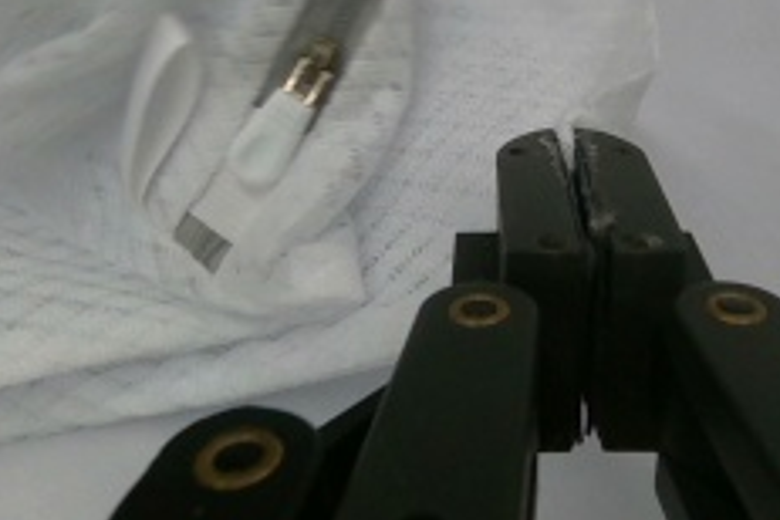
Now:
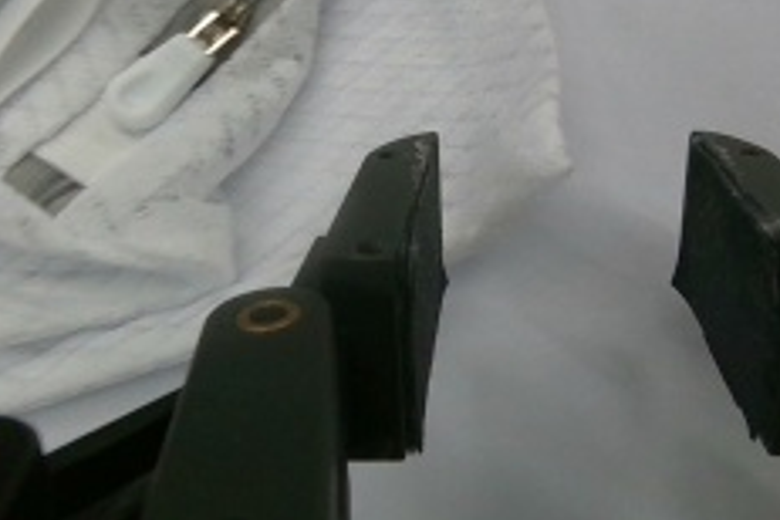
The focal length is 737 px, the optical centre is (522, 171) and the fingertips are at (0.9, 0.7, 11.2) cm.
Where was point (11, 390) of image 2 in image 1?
[197, 387]
